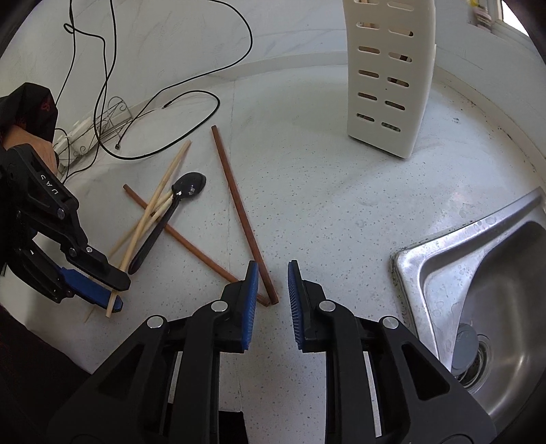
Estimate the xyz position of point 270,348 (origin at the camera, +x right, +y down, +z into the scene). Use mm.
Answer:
(-1, 83, 113)

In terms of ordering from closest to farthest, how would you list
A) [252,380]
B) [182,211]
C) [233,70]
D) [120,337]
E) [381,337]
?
[381,337], [252,380], [120,337], [182,211], [233,70]

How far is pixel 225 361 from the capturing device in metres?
0.111

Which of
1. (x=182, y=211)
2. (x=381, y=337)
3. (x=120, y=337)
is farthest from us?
(x=182, y=211)

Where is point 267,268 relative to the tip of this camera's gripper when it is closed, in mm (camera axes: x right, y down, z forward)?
(-4, 1, 17)

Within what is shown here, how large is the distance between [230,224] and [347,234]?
95 millimetres

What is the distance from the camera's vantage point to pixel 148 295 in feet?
0.481

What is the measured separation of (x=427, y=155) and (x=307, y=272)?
0.193 meters

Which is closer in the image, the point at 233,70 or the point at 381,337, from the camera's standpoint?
the point at 381,337

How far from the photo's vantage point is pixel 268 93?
12.86 inches

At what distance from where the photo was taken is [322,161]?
0.200 m

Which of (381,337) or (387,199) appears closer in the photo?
(381,337)

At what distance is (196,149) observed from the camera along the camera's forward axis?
25.7cm

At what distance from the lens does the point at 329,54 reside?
1.257 ft

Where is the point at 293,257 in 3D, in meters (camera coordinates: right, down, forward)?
(0.016, 0.030, 0.147)

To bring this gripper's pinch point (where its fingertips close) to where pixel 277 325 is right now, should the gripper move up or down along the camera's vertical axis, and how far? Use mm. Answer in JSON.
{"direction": "down", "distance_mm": 34}

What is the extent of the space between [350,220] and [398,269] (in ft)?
0.179

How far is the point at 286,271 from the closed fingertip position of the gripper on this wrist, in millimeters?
16

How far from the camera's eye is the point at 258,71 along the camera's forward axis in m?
0.411

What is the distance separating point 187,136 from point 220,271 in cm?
23.2

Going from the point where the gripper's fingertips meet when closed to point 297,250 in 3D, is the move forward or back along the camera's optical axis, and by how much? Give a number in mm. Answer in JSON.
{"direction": "forward", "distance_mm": 21}

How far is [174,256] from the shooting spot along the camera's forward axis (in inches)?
6.50

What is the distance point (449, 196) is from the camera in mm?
149

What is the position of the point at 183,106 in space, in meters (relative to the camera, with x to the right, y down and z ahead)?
(-0.190, -0.238, 0.382)

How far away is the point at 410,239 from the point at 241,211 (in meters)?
0.141

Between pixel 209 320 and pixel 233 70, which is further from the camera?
pixel 233 70

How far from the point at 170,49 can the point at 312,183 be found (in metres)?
0.468
